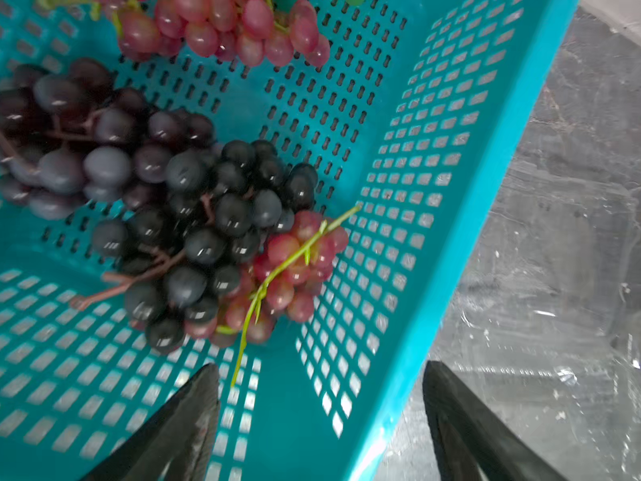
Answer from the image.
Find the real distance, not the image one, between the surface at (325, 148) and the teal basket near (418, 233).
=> I'd say 10.5cm.
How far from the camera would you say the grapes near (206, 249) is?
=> Somewhere near 12.9cm.
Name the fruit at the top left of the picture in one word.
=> Grapes
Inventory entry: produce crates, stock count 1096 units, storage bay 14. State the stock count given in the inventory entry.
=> 1096 units
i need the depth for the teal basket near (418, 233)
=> The depth is 13.6cm.
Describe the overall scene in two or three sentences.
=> A teal plastic basket with perforated sides holds bunches of dark and red grapes. To its right is a grey marbled surface with a clear plastic item on it. Two dark gripper fingers show at the bottom edge of the photo.
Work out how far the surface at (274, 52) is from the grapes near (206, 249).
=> 12.2cm or so.
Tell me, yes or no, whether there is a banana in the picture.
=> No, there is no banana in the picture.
